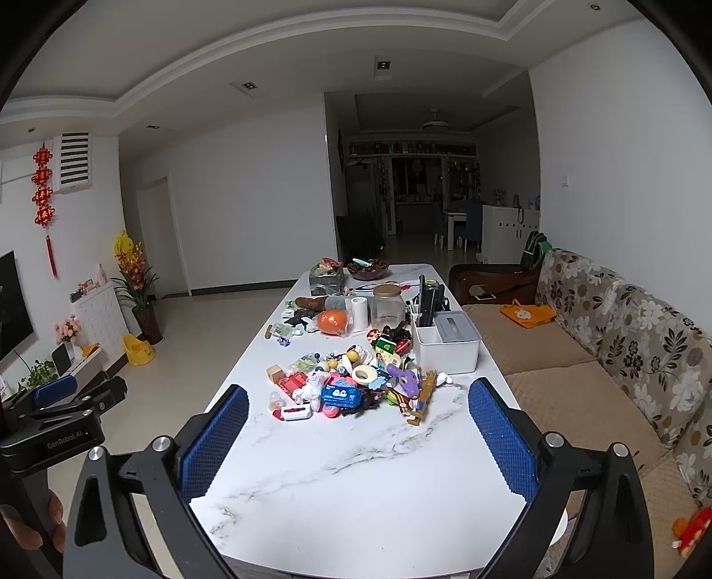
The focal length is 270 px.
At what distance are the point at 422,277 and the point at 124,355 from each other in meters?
2.969

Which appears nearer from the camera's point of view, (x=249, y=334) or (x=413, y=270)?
(x=413, y=270)

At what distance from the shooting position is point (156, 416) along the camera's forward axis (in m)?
1.448

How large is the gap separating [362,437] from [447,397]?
227 millimetres

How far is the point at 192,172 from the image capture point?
2.946 metres

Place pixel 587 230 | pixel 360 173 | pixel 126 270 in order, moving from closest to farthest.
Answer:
1. pixel 587 230
2. pixel 126 270
3. pixel 360 173

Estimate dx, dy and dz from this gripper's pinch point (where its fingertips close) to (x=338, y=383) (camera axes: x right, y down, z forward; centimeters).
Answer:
(-4.7, 13.6, 49.4)

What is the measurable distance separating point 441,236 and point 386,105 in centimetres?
288.4

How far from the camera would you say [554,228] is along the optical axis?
1.785 metres

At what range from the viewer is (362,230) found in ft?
11.805

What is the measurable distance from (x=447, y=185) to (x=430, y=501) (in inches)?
267.06

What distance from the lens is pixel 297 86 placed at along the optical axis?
7.517 ft

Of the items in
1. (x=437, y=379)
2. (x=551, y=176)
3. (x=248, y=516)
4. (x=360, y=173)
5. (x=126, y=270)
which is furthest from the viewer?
(x=360, y=173)

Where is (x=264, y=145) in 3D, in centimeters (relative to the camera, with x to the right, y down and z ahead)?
(-118.3, -205.9, 286.7)

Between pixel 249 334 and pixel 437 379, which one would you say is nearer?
pixel 437 379

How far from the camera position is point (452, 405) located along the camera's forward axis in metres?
0.585

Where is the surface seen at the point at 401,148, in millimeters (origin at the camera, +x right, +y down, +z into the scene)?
(1031, -3818, 5705)

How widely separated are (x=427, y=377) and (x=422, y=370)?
3.5 centimetres

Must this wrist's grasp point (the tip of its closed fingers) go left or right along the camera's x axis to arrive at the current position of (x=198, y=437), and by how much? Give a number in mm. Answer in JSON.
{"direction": "left", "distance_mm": 57}

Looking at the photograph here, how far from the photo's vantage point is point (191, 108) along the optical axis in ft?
6.870

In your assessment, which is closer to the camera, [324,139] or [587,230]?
[587,230]

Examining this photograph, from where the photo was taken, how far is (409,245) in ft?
17.791

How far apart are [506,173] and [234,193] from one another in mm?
4652

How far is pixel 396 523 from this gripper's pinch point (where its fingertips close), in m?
0.383

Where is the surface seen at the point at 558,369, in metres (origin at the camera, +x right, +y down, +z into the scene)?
(1.033, 0.313, 1.119)

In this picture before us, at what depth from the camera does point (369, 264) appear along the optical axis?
1480 mm

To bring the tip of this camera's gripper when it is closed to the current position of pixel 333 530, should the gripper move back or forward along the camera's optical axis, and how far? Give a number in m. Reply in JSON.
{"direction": "forward", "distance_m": 0.207}
